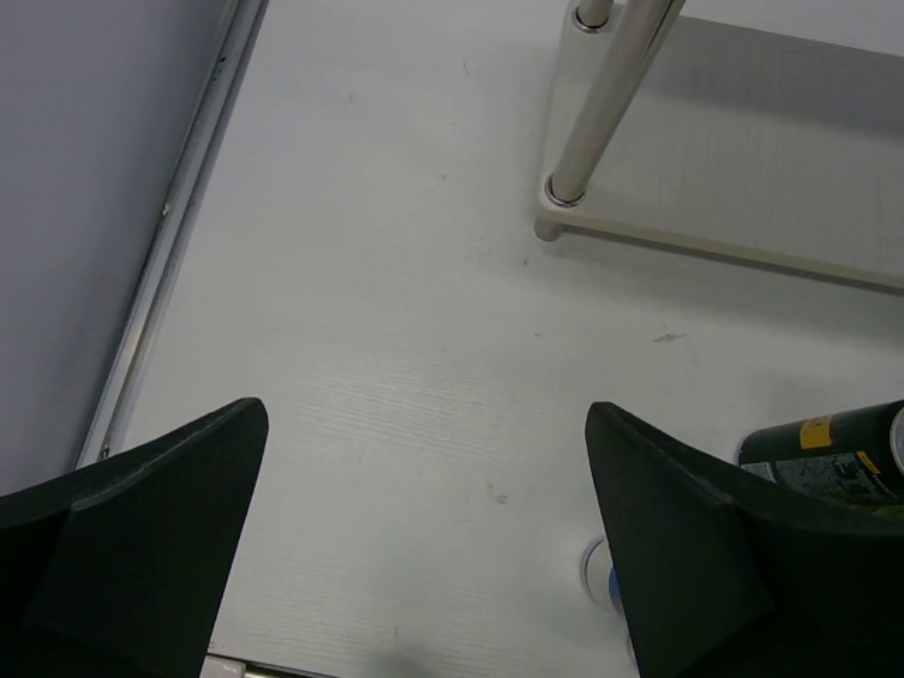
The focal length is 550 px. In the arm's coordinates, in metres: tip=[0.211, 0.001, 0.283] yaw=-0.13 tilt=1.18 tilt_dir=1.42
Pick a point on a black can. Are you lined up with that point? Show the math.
Black can: pixel (842, 458)
Where the gripper would land if it went straight down: (420, 476)
Error right in the picture: about 0.238 m
Error up in the picture: about 0.004 m
Picture right, in the arm's axes = (cos(yaw), sin(yaw)) = (cos(-0.13), sin(-0.13)) = (0.992, -0.130)
Picture up, in the arm's axes = (-sin(yaw), cos(yaw)) = (0.130, 0.992)
Move = error right * picture right + error up * picture up = 0.238 * (0.992, -0.130) + 0.004 * (0.130, 0.992) = (0.237, -0.027) m
Goal = tip + move = (0.211, 0.001) + (0.237, -0.027) = (0.448, -0.026) m
Distance to move = sqrt(0.237^2 + (-0.027)^2) = 0.239 m
Lined up (within 0.02 m)? 0.239 >= 0.02, so no
